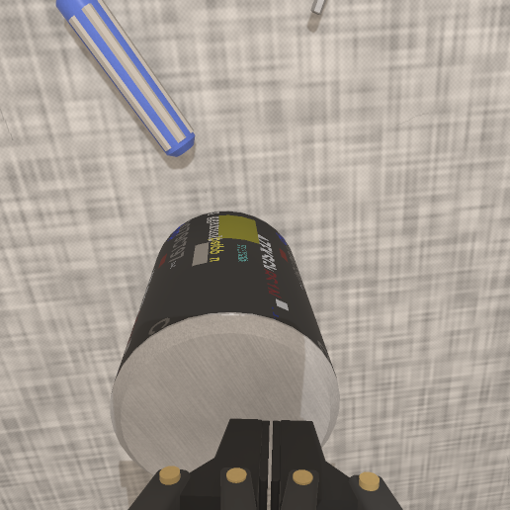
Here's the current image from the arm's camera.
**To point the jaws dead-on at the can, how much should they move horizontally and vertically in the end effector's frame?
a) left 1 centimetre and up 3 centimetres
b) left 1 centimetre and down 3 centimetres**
a)

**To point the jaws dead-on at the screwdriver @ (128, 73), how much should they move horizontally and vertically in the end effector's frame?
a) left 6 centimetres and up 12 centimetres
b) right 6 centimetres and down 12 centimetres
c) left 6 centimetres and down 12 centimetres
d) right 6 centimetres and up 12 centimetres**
a)

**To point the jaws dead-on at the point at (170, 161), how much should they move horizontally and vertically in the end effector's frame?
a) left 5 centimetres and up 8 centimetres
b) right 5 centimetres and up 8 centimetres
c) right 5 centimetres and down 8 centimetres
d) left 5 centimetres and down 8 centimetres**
a)

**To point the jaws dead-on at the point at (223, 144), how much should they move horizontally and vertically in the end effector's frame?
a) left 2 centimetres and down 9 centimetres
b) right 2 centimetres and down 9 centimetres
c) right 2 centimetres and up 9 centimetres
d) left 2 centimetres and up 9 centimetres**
d)

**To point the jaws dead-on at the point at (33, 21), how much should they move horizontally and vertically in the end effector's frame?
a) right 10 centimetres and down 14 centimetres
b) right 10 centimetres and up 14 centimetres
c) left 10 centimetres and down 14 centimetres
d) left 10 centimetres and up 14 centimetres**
d)

